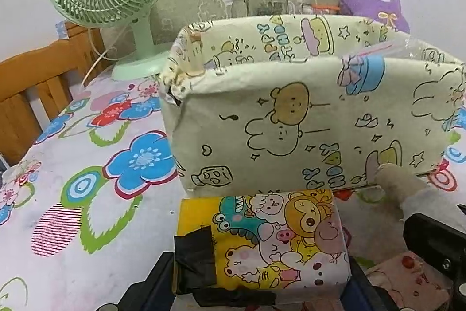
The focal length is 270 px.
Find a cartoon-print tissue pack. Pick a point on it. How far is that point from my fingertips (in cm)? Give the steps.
Where the fingertips would meet: pixel (256, 257), depth ≈ 13.1 cm
Cartoon-print tissue pack: pixel (267, 240), depth ≈ 11.3 cm
Ahead = object depth - fingertip depth = 11.3 - 13.1 = -1.8 cm
Right of the fingertips ≈ 0.5 cm
Down from the fingertips ≈ -1.2 cm
Straight-line distance = √(ahead² + right² + down²) = √((-1.8)² + 0.5² + (-1.2)²) = 2.2 cm
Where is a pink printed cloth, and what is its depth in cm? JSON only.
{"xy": [409, 276], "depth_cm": 12.7}
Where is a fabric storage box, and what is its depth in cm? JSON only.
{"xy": [312, 116], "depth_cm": 13.4}
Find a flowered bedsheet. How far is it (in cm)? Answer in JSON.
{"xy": [77, 231], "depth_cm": 17.8}
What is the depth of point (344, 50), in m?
0.250
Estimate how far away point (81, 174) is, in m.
0.231
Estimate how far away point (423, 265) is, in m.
0.131
